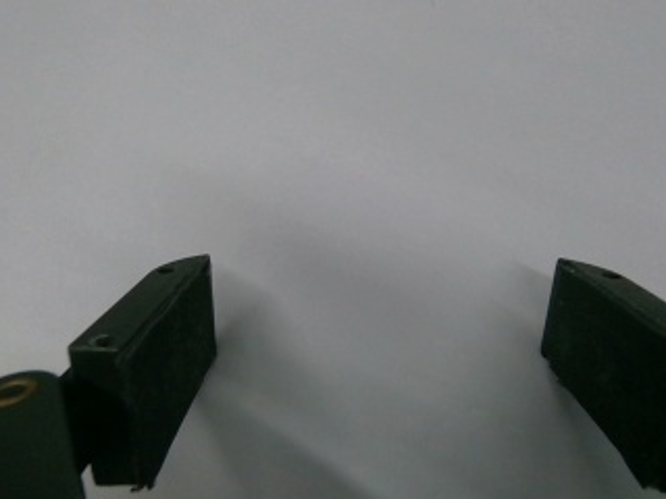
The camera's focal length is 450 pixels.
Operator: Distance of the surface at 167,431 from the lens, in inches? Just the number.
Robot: 2.7
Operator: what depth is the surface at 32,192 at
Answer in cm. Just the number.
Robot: 12.5
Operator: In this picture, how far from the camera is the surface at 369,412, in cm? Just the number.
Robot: 9.8
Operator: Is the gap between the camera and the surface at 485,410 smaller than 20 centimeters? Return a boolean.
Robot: true
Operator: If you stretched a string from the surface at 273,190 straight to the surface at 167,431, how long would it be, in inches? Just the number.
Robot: 2.9
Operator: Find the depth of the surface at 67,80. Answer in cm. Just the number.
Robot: 14.7
